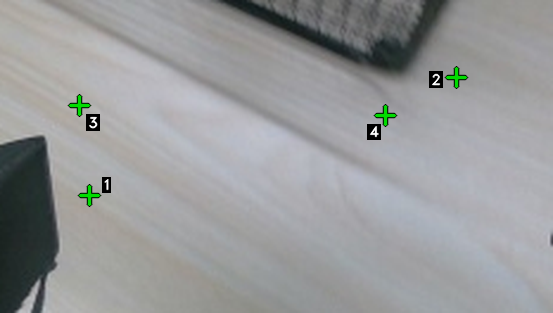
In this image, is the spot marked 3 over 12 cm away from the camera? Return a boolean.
True

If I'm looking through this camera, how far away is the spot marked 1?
23.6 cm.

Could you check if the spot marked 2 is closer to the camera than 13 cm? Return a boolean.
False

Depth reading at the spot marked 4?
25.3 cm.

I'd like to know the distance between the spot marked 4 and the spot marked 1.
14.5 cm.

